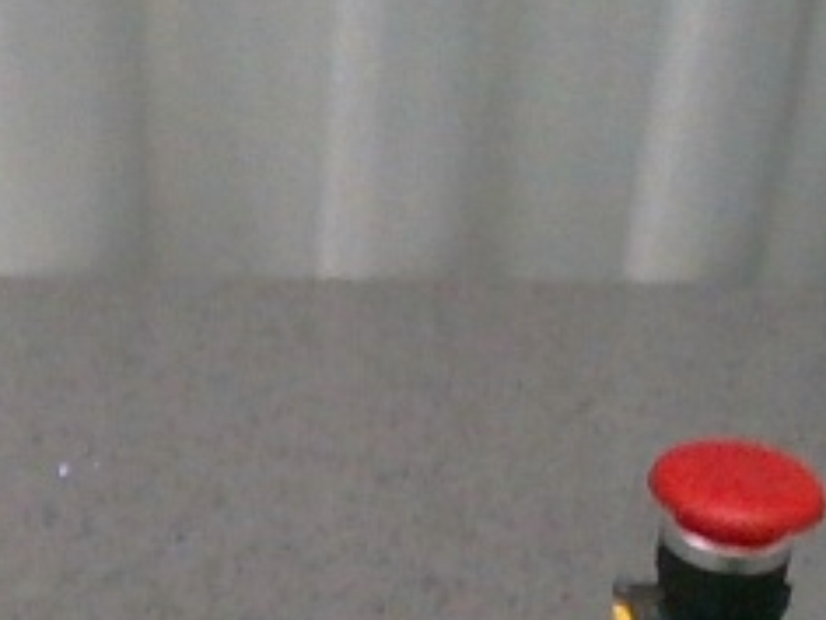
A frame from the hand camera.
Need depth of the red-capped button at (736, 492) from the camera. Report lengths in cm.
About 31.0 centimeters.

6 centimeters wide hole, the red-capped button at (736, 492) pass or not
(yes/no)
Yes

